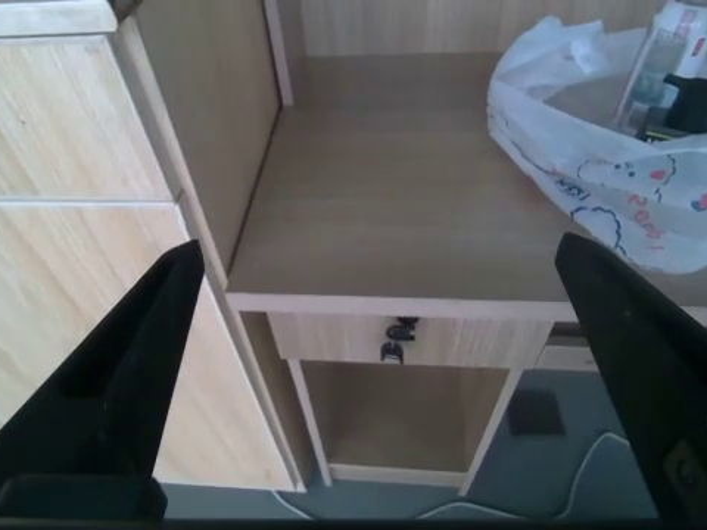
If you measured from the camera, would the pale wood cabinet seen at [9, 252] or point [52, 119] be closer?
point [52, 119]
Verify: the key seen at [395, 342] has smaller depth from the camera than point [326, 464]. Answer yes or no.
yes
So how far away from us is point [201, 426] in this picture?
67.6 centimeters
